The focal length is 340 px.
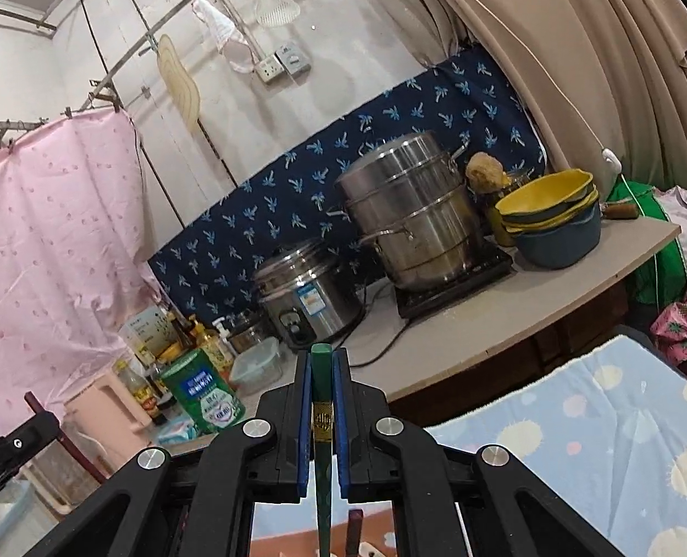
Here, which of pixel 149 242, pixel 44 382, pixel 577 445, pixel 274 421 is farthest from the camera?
pixel 149 242

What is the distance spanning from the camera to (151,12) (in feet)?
3.205

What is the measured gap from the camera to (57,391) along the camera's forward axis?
62.8cm

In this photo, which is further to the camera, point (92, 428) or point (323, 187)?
point (323, 187)

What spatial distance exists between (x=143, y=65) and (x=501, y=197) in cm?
144.8

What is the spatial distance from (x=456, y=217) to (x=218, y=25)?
905mm

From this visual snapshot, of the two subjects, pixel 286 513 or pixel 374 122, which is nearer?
pixel 286 513

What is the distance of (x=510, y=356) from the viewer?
631 millimetres

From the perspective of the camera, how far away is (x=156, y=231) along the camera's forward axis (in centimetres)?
125.7

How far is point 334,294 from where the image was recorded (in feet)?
2.902

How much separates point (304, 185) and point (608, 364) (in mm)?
945

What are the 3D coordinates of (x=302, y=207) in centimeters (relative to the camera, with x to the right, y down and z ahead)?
(-13.1, -22.7, 107.0)

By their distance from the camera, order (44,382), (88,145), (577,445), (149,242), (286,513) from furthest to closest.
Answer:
(149,242) → (88,145) → (44,382) → (286,513) → (577,445)

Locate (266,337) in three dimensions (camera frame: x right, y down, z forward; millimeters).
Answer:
(-246, 192, 1071)

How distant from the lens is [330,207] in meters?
1.063

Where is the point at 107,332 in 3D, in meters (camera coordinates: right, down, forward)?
(-0.787, 0.185, 0.936)

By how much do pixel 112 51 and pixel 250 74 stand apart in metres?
0.777

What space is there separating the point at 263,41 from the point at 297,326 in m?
1.035

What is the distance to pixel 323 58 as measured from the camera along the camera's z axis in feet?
3.376

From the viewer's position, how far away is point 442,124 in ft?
3.142

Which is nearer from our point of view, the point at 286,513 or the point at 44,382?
the point at 286,513

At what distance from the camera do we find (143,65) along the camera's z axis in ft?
3.446

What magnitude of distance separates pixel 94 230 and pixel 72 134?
1.300 ft
